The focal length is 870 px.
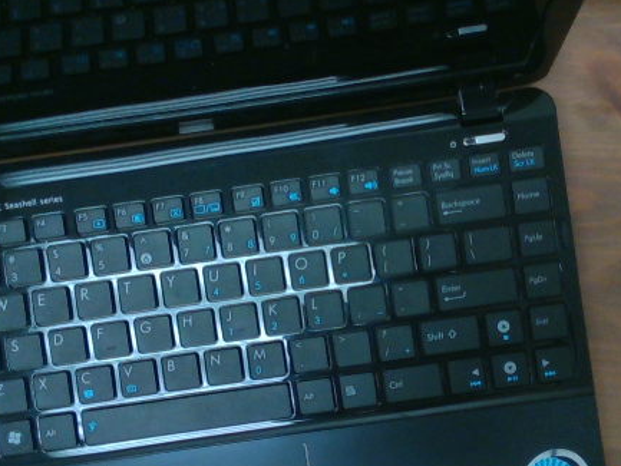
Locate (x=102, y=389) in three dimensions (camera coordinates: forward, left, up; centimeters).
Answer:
(29.5, 7.0, -5.3)

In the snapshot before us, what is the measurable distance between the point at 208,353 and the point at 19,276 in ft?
0.228

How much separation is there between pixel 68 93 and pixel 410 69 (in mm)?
116

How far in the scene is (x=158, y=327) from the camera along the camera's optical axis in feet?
0.971

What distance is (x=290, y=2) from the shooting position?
0.295 metres

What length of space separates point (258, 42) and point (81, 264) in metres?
0.097

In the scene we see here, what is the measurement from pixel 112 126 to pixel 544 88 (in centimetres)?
15.2

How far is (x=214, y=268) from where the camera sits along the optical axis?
0.297m

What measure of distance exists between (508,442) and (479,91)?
118 mm

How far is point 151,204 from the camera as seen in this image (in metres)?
0.300

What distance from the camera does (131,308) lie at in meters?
0.297

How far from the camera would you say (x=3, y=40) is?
30.0 cm

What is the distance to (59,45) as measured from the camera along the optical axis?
0.298 metres

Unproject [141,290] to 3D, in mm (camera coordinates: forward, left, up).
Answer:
(297, 58, -20)

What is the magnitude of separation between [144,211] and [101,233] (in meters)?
0.016

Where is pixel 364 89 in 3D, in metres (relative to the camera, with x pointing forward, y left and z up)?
(0.293, -0.018, 0.048)

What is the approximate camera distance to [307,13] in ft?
0.965

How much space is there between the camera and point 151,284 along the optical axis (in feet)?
0.975
